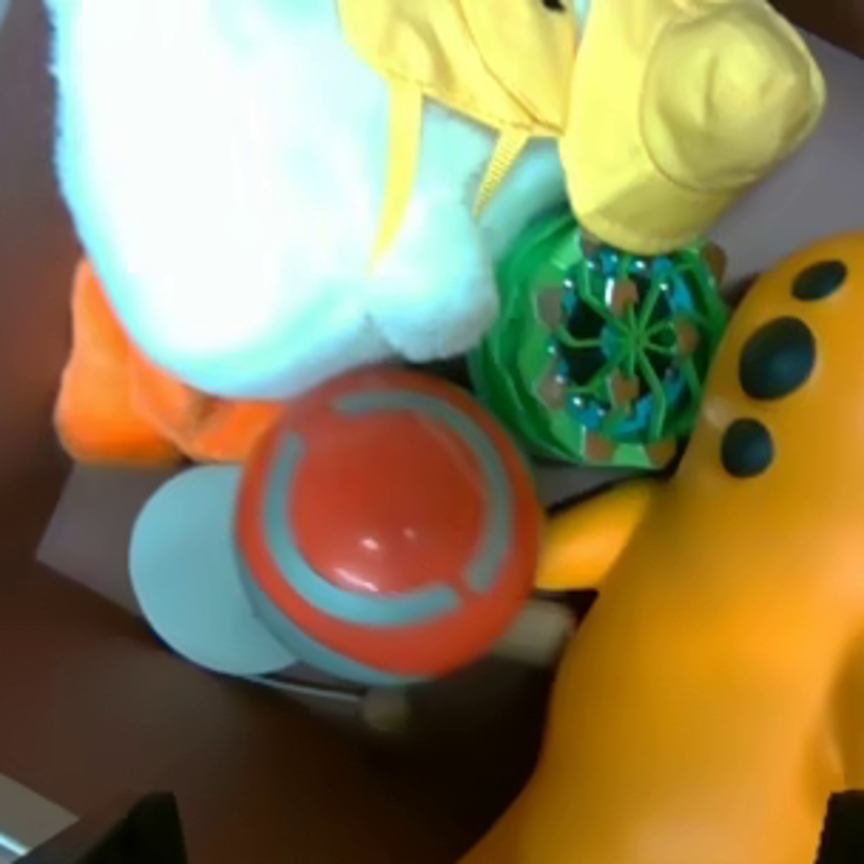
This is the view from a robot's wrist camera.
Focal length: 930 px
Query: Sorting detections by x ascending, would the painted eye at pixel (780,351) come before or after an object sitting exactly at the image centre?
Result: after
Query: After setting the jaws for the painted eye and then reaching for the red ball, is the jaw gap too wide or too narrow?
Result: too narrow
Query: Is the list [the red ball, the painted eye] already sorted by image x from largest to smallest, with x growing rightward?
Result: no
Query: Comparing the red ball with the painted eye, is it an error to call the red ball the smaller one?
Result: yes
